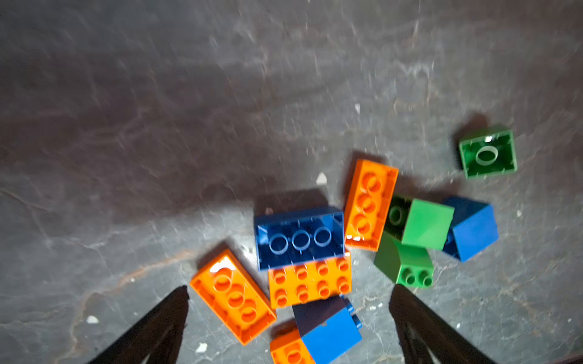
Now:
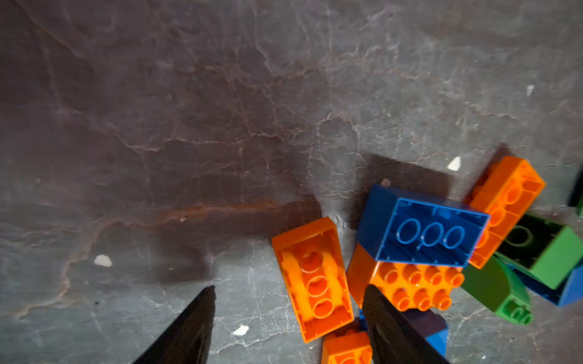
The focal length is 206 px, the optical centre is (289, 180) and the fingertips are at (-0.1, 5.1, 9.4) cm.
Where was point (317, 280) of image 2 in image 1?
[234, 296]
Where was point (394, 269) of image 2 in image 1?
[281, 273]
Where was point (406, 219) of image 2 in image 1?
[272, 236]
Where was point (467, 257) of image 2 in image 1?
[342, 247]
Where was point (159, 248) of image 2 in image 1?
[124, 302]
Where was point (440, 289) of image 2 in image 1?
[338, 277]
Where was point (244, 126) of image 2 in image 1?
[151, 212]
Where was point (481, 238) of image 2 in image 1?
[361, 227]
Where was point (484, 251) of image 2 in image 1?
[377, 234]
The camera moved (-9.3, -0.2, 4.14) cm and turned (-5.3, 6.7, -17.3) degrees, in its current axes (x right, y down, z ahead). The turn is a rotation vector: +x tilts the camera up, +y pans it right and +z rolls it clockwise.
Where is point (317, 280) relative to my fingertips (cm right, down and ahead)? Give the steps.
Same point in image 1: (234, 296)
Lens distortion: small
Without the rotation = (234, 296) rotated by (5.3, -6.7, 17.3) degrees = (181, 252)
Disparity in x = 181 - 317 = -136 px
Pixels from centre = 181 - 289 = -108 px
Depth = (focal length × move right - pixels from centre × move ahead) / disparity = (206 × (-9.3) - (-108) × 4.14) / (-136) = (-1915.8 - (-447.12)) / (-136) = -1468.68 / (-136) = 10.8 cm
Right of the camera ≈ 1.5 cm
Down from the camera ≈ 4.9 cm
From the fingertips = (right, down, depth) - fingertips = (1.5, 4.9, 10.8) - (-0.1, 5.1, 9.4) = (1.6, -0.2, 1.4) cm
Between the fingers? maybe
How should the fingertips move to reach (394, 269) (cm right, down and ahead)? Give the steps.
Same point in image 1: (281, 273)
Lens distortion: small
Without the rotation = (281, 273) rotated by (5.3, -6.7, 17.3) degrees = (234, 243)
Disparity in x = 234 - 394 = -160 px
Pixels from centre = 234 - 289 = -55 px
Depth = (focal length × move right - pixels from centre × move ahead) / disparity = (206 × (-9.3) - (-55) × 4.14) / (-160) = (-1915.8 - (-227.7)) / (-160) = -1688.1 / (-160) = 10.6 cm
Right of the camera ≈ 5.5 cm
Down from the camera ≈ 4.3 cm
From the fingertips = (right, down, depth) - fingertips = (5.5, 4.3, 10.6) - (-0.1, 5.1, 9.4) = (5.6, -0.8, 1.2) cm
Between the fingers? no
